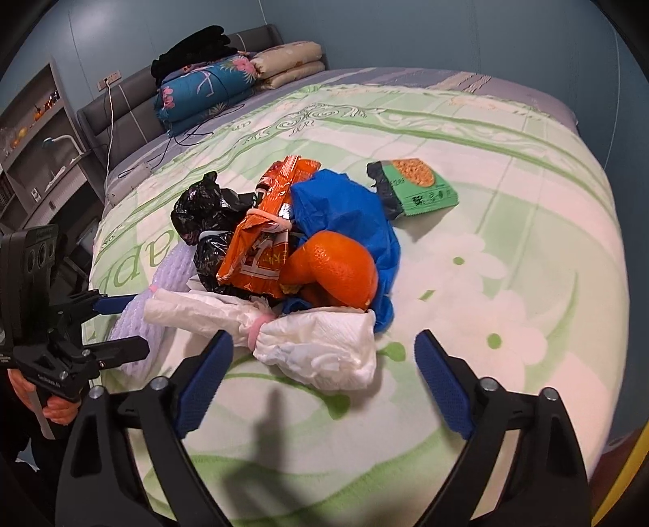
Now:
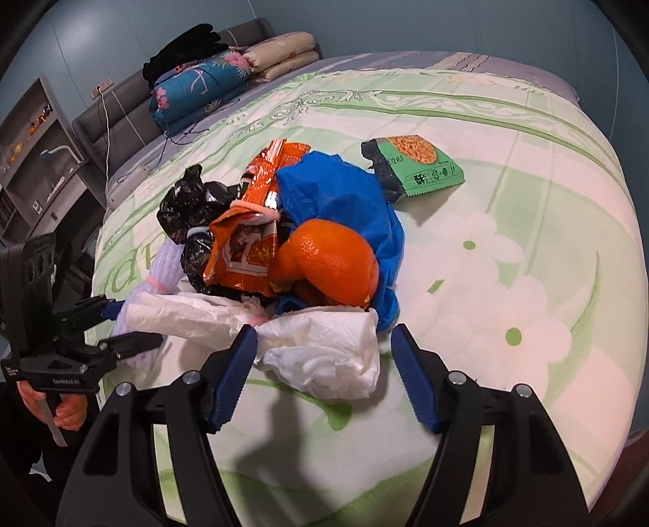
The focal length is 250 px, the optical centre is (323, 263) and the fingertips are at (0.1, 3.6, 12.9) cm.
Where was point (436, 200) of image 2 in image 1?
[431, 220]
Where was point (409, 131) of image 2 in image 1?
[409, 153]
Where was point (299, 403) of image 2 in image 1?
[300, 395]
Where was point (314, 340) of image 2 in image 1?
[317, 336]
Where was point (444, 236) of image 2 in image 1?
[437, 252]
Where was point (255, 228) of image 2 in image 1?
[268, 235]
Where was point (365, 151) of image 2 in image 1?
[370, 171]
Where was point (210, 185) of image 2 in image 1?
[224, 191]
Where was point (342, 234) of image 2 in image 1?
[349, 245]
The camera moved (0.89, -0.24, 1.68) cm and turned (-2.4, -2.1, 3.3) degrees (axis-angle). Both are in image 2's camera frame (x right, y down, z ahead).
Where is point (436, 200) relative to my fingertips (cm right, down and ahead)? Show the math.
Match in image 1: (431, 220)
Lens distortion: small
With the camera's turn undone = (431, 220) rotated by (2.4, 2.1, -3.3) degrees = (440, 202)
Shift in x = 440 - 436 = 4 px, too small to triangulate
Depth by eye ≈ 17.2 cm
Right of the camera ≈ 8.6 cm
Down from the camera ≈ -4.8 cm
From the fingertips = (right, down, depth) - fingertips = (8.6, -4.8, 17.2) - (0.1, 3.6, 12.9) = (8.5, -8.4, 4.3) cm
Between the fingers? no
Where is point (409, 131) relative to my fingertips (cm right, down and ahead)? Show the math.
Match in image 1: (409, 153)
Lens distortion: too large to triangulate
Depth by eye ≈ 25.9 cm
Right of the camera ≈ 10.3 cm
Down from the camera ≈ -15.9 cm
From the fingertips = (right, down, depth) - fingertips = (10.3, -15.9, 25.9) - (0.1, 3.6, 12.9) = (10.2, -19.5, 13.0) cm
Between the fingers? no
